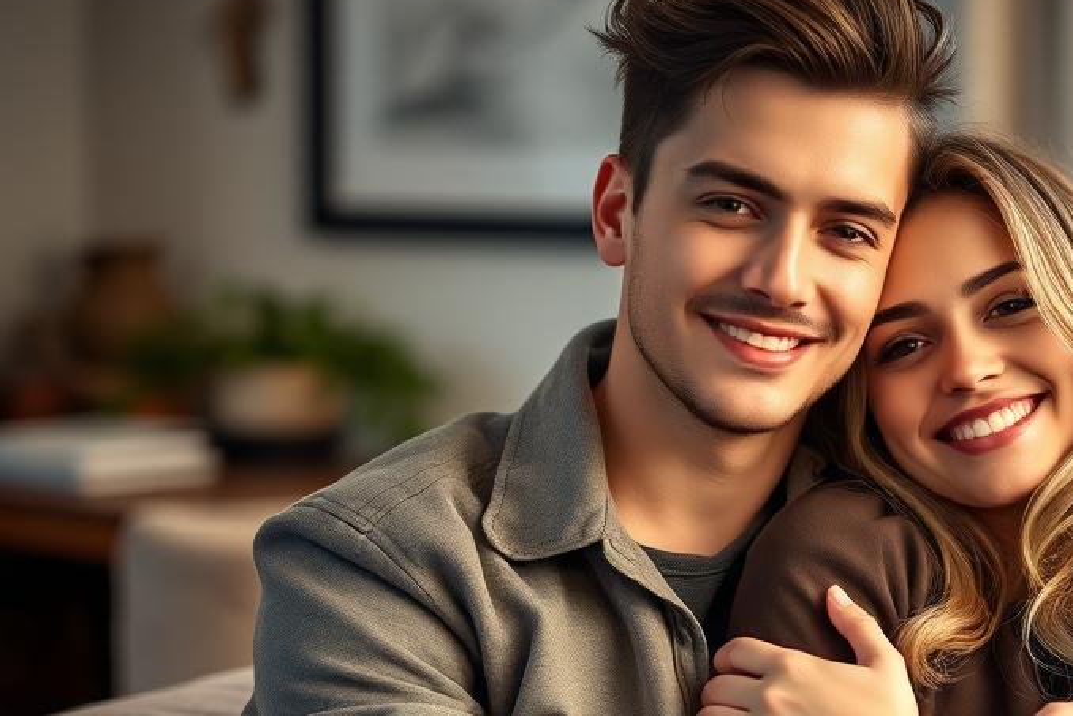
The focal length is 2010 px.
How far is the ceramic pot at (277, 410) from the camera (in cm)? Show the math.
Edges: (207, 410), (347, 410)
Physical size ≈ 30.7 cm
Size in pixels = 347 - 207 = 140 px
Depth = focal length × physical size / size in pixels = 2010 × 30.7 / 140 = 440.8 cm
